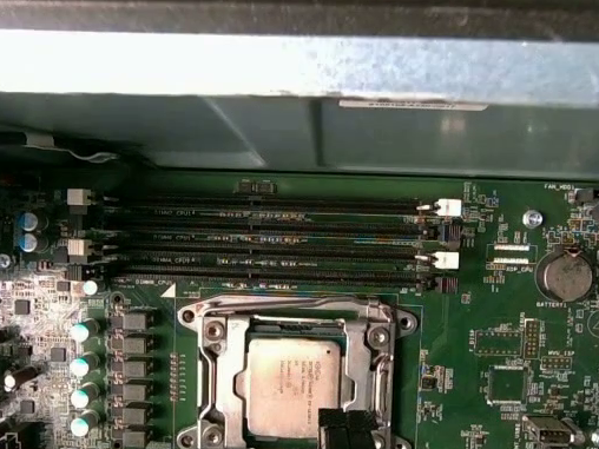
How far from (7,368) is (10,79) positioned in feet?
0.655

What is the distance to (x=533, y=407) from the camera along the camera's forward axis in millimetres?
194

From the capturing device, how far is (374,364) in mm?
194

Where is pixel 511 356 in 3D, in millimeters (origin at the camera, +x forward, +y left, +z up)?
(195, -92, -57)

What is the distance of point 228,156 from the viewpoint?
183mm

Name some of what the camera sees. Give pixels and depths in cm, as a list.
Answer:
- cover (231, 369): 19.5 cm
- cpu (290, 384): 19.3 cm
- coin battery (563, 276): 18.8 cm

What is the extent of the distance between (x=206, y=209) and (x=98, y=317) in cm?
6.8

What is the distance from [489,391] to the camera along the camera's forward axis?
0.195 m

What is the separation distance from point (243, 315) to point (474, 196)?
110mm

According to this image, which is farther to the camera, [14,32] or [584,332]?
[584,332]

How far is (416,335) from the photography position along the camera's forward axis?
0.647 ft

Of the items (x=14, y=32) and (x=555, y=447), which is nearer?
(x=14, y=32)

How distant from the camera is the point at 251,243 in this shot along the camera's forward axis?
0.200 metres

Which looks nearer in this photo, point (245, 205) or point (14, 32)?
point (14, 32)

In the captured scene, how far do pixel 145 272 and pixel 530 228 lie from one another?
0.547 ft

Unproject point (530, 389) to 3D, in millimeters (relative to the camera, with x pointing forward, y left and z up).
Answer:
(194, -100, -72)

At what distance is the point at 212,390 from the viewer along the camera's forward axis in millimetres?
197

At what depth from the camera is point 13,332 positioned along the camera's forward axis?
0.208 metres
